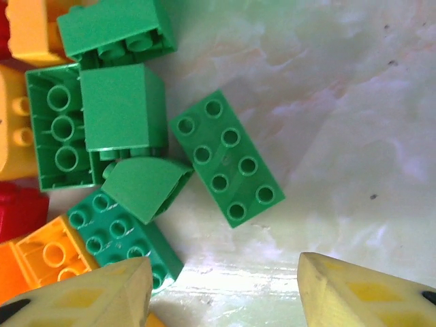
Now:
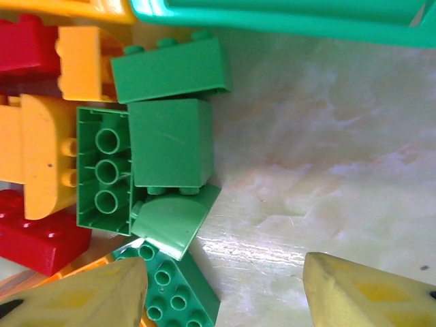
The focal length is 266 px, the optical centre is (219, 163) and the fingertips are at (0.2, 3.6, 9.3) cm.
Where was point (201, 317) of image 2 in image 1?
[160, 272]
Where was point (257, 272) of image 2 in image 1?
[219, 225]
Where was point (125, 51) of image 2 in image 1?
[70, 9]
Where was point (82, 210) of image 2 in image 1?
[44, 173]
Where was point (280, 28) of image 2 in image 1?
out of view
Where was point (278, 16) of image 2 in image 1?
out of view
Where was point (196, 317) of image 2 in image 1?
[156, 272]
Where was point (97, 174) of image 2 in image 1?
[54, 133]
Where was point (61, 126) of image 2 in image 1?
[11, 86]
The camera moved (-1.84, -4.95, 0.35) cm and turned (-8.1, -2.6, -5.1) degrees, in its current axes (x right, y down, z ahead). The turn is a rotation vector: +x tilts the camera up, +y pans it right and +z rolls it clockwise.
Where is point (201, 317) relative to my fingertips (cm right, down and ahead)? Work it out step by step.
Same point in image 1: (160, 272)
Lens distortion: small
Corrected for the turn = (160, 272) rotated by (8.1, 2.6, 5.1) degrees = (168, 225)
Shift in y = 225 - 317 = -92 px
Pixels from centre = 225 - 163 = 62 px
Depth = (focal length * move down - pixels from centre * move ahead) / shift = (266 * (-4.95) - 62 * 0.35) / (-92) = (-1316.7 - 21.7) / (-92) = -1338.4 / (-92) = 14.5 cm
Right of the camera = (x - centre x) * depth / focal length = (201 - 219) * 14.5 / 266 = -1.0 cm
Down from the camera = (y - centre y) * depth / focal length = (317 - 163) * 14.5 / 266 = 8.4 cm
From the fingertips = (right, down, depth) - fingertips = (-1.0, 8.4, 14.5) - (0.2, 3.6, 9.3) = (-1.2, 4.8, 5.2) cm
Would the fingertips close on that exact spot? no
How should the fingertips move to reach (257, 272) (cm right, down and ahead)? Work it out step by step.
Same point in image 1: (219, 225)
Lens distortion: small
Corrected for the turn = (219, 225) rotated by (8.1, 2.6, 5.1) degrees = (227, 187)
Shift in y = 187 - 272 = -85 px
Pixels from centre = 187 - 163 = 24 px
Depth = (focal length * move down - pixels from centre * move ahead) / shift = (266 * (-4.95) - 24 * 0.35) / (-85) = (-1316.7 - 8.4) / (-85) = -1325.1 / (-85) = 15.6 cm
Right of the camera = (x - centre x) * depth / focal length = (257 - 219) * 15.6 / 266 = 2.2 cm
Down from the camera = (y - centre y) * depth / focal length = (272 - 163) * 15.6 / 266 = 6.4 cm
From the fingertips = (right, down, depth) - fingertips = (2.2, 6.4, 15.6) - (0.2, 3.6, 9.3) = (2.0, 2.8, 6.3) cm
Would the fingertips close on that exact spot? no
